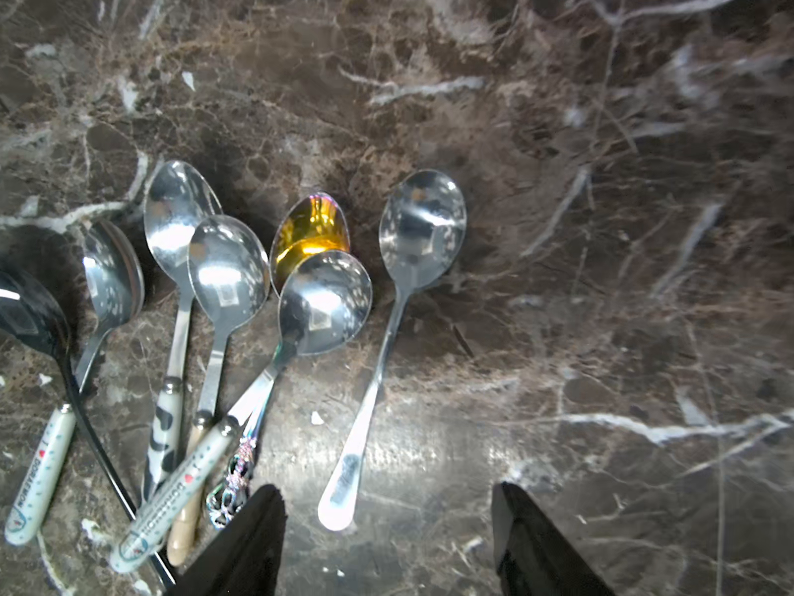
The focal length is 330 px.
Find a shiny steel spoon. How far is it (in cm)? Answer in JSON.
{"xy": [424, 214], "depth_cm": 14.3}
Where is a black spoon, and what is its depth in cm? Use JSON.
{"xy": [7, 294], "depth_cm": 15.1}
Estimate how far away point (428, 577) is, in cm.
17.0
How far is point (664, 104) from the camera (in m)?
0.135
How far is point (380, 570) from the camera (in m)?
0.172
